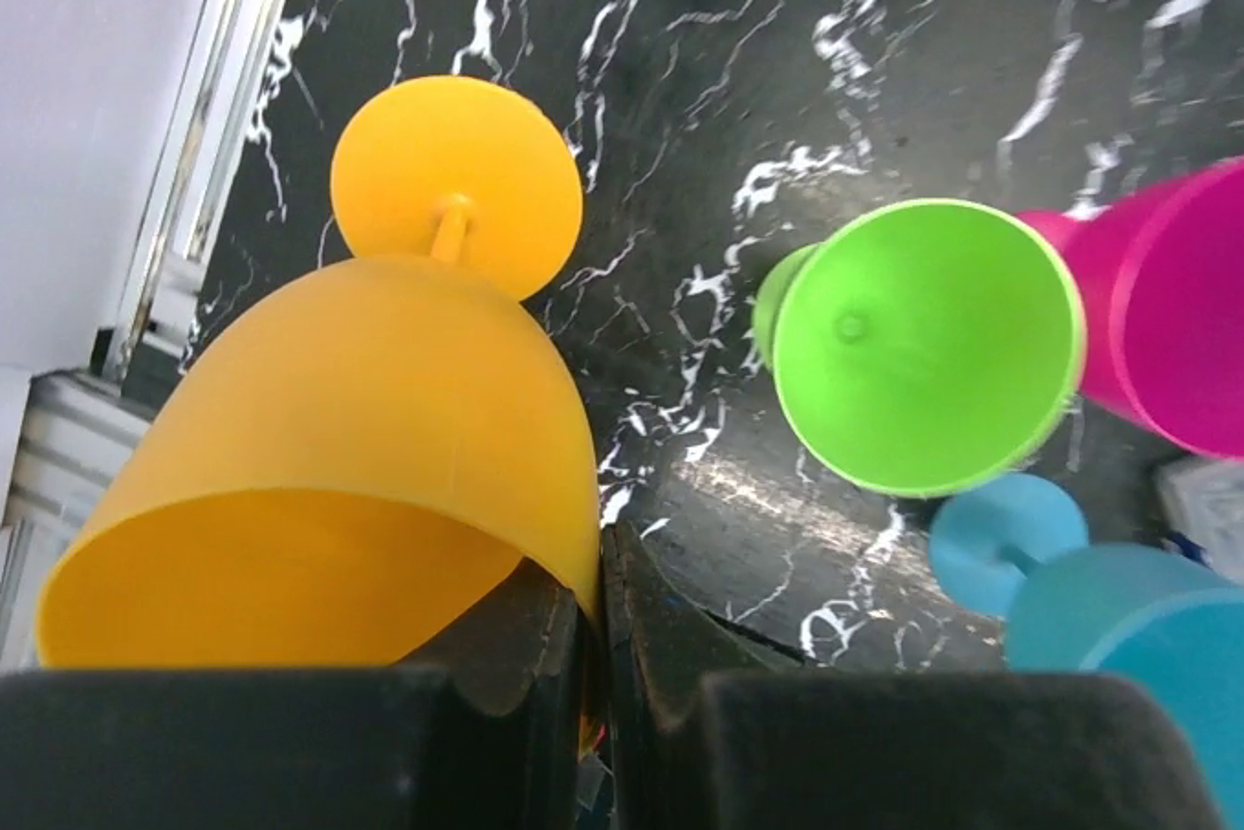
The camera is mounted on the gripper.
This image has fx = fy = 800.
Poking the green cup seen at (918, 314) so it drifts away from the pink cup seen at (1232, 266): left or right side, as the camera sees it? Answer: right
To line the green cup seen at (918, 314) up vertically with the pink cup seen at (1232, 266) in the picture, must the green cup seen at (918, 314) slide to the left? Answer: no
